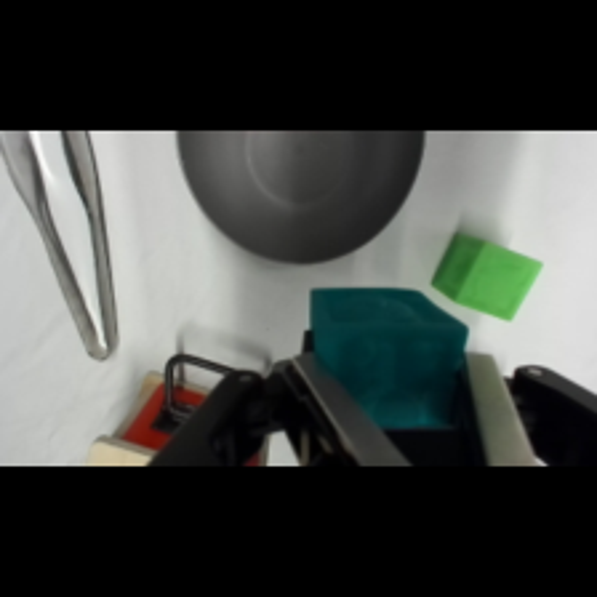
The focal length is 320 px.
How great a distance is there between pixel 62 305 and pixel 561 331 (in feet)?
1.710

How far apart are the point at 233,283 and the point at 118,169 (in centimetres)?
14.3

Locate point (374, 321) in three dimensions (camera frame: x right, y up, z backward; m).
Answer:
(0.027, -0.007, -0.116)

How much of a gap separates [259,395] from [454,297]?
0.762 feet

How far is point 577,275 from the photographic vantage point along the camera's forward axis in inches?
12.87

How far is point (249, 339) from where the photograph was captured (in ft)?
1.124

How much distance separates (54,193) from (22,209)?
3.4 centimetres

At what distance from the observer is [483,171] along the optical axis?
294mm

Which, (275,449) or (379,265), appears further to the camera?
(275,449)

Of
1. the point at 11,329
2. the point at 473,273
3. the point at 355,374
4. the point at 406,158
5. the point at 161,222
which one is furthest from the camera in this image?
the point at 11,329

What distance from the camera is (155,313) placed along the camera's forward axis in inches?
13.04

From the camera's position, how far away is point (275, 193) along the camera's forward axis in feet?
0.960

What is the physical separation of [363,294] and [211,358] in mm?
245

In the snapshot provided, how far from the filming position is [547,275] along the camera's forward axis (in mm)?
326

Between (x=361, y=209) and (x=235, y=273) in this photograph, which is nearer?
(x=361, y=209)

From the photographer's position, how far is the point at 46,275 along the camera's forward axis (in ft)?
1.035

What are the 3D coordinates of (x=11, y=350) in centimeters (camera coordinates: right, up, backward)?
(-30.3, -5.1, -34.0)

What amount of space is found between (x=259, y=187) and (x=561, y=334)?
0.351 m

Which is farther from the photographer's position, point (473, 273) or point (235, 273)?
point (235, 273)

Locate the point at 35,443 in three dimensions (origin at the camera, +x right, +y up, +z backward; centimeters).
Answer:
(-30.7, -16.5, -37.6)

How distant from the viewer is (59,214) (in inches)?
11.77

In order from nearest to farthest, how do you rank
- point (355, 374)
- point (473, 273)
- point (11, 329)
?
point (355, 374) → point (473, 273) → point (11, 329)

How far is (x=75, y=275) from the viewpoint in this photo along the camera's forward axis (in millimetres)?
317
